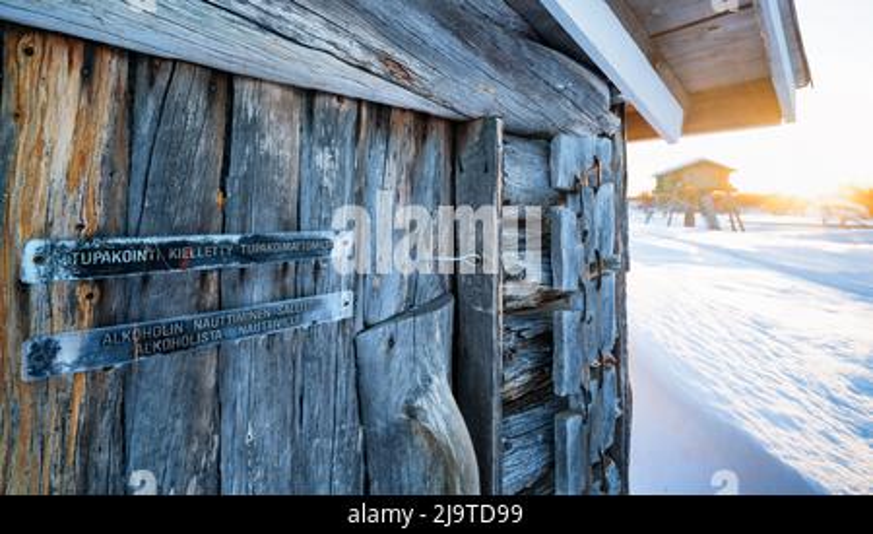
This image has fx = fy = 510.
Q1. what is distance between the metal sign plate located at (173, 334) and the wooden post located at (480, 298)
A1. My estimate is 28.3 inches.

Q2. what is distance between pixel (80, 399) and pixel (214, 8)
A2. My estimate is 27.3 inches.

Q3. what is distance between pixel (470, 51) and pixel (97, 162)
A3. My estimate is 33.5 inches.

